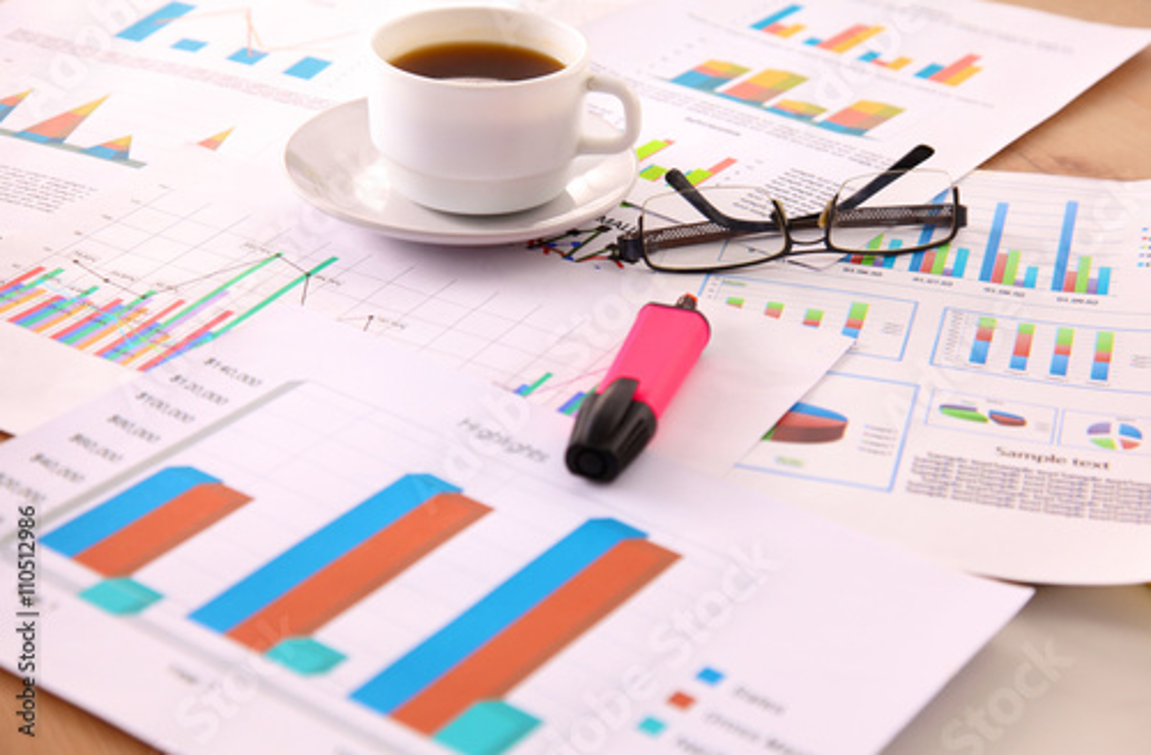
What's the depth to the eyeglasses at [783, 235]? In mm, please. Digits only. 762
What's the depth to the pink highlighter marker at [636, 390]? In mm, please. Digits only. 642
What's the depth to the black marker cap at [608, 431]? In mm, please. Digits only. 626
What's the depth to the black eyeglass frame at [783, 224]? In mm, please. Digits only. 761
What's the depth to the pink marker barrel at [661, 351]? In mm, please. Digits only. 662
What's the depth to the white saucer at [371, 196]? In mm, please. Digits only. 755
